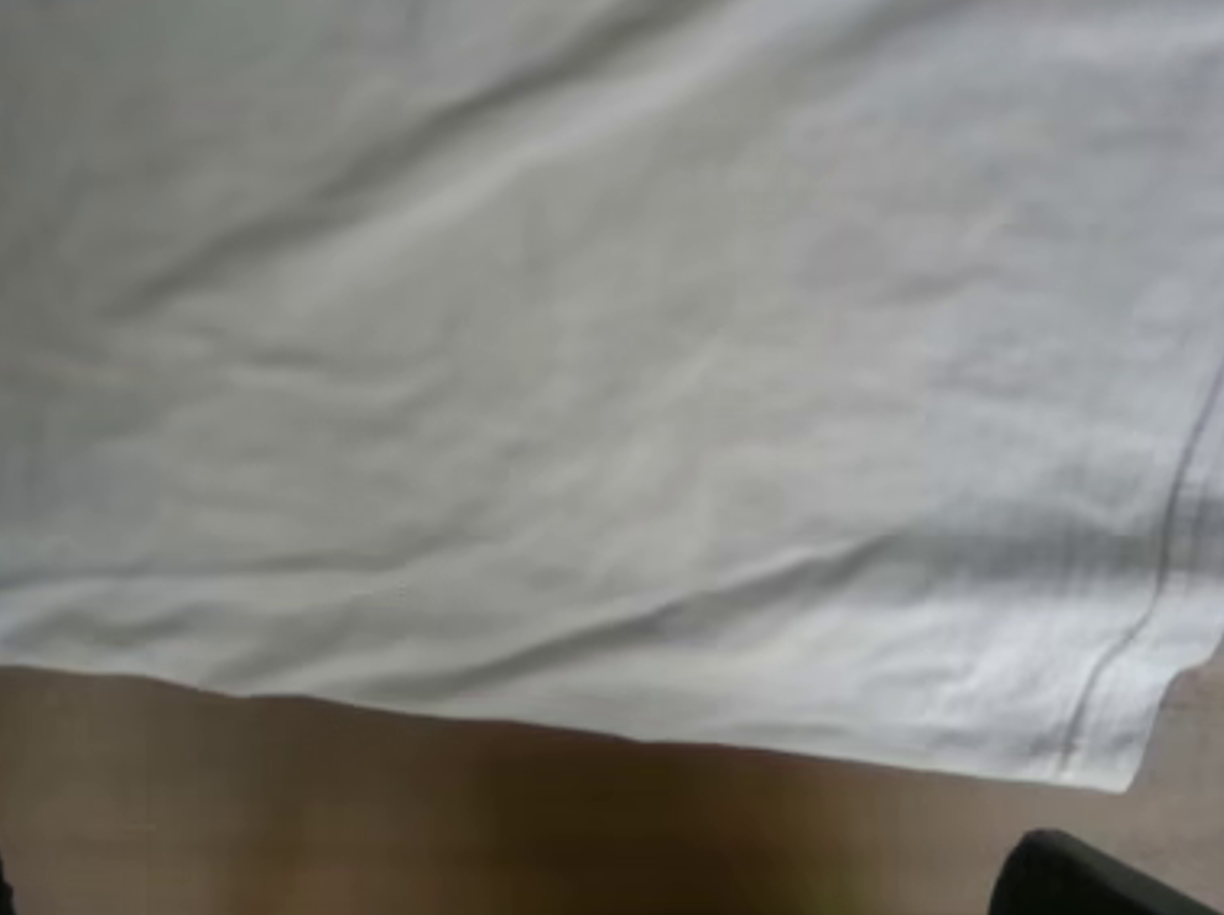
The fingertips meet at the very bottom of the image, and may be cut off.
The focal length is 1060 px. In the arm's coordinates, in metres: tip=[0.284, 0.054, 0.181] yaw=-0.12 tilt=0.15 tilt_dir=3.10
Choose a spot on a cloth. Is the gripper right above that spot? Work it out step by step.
Cloth: at (563, 319)
Spot straight below the gripper: (622, 311)
Error right in the image ≈ -0.015 m
Error up in the image ≈ -0.003 m
Image right, in the arm's axes = (cos(yaw), sin(yaw)) = (cos(-0.12), sin(-0.12)) = (0.993, -0.120)
Image up, in the arm's axes = (-sin(yaw), cos(yaw)) = (0.120, 0.993)
Move = error right * image right + error up * image up = -0.015 * (0.993, -0.120) + (-0.003) * (0.120, 0.993) = (-0.015, -0.001) m
New position = tip + move = (0.284, 0.054) + (-0.015, -0.001) = (0.269, 0.053) m
Length of the move = sqrt((-0.015)^2 + (-0.001)^2) = 0.015 m
Lined up (within 0.02 m)? 0.015 < 0.02, so yes
